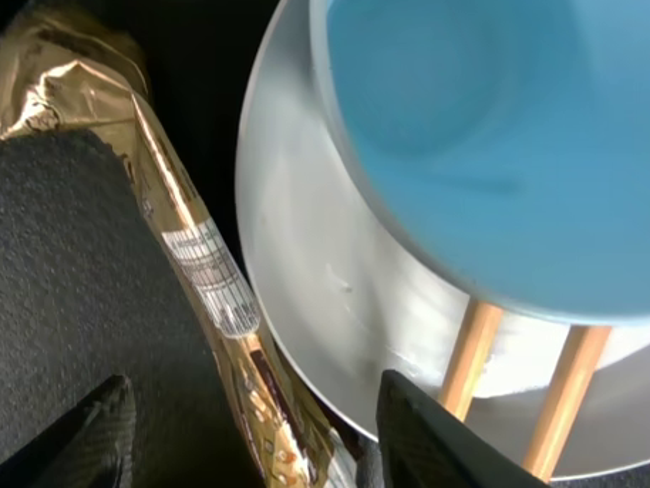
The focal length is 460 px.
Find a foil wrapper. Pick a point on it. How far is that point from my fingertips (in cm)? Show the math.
Where the fingertips would meet: pixel (256, 397), depth ≈ 9.5 cm
Foil wrapper: pixel (67, 73), depth ≈ 11.8 cm
Ahead = object depth - fingertip depth = 11.8 - 9.5 = 2.3 cm
Right of the fingertips ≈ -4.9 cm
Down from the fingertips ≈ -7.5 cm
Distance = √(ahead² + right² + down²) = √(2.3² + (-4.9)² + (-7.5)²) = 9.2 cm
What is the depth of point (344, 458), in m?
0.143
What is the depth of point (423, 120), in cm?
13.4
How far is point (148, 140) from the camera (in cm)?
11.7
